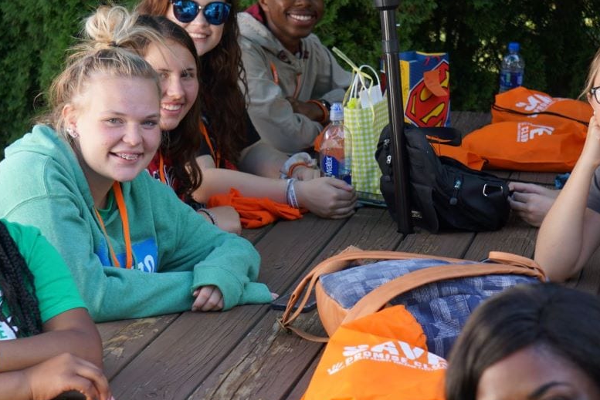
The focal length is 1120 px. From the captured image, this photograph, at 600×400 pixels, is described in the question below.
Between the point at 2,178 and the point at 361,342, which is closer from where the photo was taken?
the point at 361,342

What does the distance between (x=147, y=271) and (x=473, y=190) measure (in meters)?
1.15

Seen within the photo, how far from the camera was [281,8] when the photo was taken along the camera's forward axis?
511 centimetres

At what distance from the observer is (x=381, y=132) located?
3.86 m

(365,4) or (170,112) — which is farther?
(365,4)

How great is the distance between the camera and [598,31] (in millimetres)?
6812

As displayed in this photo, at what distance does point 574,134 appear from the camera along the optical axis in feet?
14.6

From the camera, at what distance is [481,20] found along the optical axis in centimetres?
647

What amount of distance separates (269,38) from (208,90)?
33.3 inches

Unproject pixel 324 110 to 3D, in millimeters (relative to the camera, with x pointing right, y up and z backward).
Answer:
(113, 411, -5115)

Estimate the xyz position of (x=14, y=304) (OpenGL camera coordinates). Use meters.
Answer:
(-0.67, -0.25, -2.66)

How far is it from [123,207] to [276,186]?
39.0 inches

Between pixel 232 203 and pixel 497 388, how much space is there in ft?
8.03

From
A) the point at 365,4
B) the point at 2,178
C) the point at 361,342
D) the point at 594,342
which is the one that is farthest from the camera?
the point at 365,4

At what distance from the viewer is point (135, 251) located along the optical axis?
10.6 feet

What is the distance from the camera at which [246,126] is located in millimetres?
4584

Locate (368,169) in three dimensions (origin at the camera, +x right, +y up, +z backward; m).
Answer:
(0.26, 0.11, -4.20)

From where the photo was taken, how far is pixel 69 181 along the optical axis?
300 centimetres

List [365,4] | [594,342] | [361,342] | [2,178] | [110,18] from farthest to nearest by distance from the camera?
[365,4] > [110,18] > [2,178] > [361,342] > [594,342]

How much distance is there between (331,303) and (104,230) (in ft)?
2.51

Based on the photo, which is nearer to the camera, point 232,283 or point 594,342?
point 594,342

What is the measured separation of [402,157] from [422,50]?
2.88 m

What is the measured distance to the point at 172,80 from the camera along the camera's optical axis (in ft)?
12.0
